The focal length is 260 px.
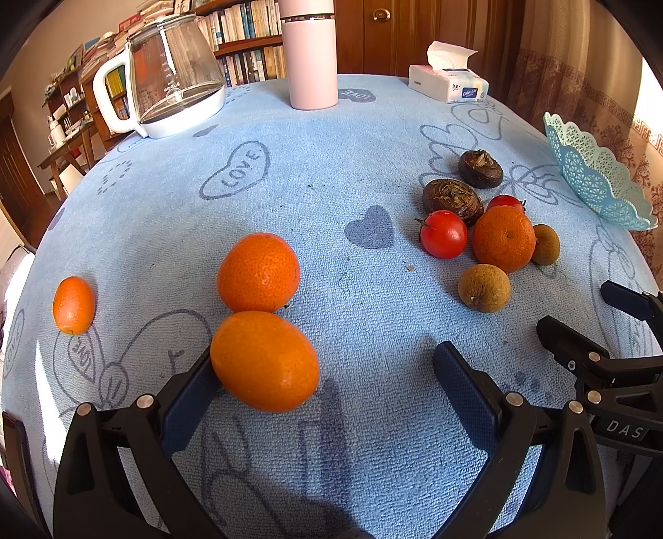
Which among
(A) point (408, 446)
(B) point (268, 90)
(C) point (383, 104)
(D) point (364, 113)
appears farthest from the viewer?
(B) point (268, 90)

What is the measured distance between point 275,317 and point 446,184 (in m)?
0.133

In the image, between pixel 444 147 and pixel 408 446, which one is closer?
pixel 408 446

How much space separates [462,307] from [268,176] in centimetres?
16.6

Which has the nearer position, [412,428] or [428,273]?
[412,428]

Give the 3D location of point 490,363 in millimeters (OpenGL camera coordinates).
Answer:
(80, -44, -102)

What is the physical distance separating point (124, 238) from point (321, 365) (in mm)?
184

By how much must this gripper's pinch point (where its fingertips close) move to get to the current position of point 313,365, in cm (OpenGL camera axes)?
(-0.5, 0.2, 4.4)

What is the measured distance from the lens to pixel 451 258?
13.3 cm

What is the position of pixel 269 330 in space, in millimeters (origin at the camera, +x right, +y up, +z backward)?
(-21, -20, -86)

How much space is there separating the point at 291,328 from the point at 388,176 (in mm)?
145

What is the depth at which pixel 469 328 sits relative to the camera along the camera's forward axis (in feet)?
0.372

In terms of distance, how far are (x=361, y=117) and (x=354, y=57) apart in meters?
0.982

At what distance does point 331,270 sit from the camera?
13.6 centimetres

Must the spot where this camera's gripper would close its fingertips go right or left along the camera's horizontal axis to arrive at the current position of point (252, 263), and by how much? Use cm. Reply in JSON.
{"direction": "left", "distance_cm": 3.0}

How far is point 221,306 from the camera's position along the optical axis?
0.125 meters

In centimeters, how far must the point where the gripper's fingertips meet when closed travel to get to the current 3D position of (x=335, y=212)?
8.1

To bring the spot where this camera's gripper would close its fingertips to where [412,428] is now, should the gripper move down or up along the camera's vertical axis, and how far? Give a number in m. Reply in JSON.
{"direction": "down", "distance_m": 0.029}

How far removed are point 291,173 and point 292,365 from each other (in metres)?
0.154

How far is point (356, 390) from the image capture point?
0.100 metres

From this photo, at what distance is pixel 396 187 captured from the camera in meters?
0.176

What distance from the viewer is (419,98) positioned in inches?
11.93

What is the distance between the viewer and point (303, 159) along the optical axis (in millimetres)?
199

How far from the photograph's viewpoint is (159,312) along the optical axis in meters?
0.122

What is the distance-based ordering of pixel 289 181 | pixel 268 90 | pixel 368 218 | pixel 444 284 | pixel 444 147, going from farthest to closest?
pixel 268 90, pixel 444 147, pixel 289 181, pixel 368 218, pixel 444 284

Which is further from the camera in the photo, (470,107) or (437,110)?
(470,107)

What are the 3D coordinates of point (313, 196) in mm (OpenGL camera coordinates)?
(-11, 54, -171)
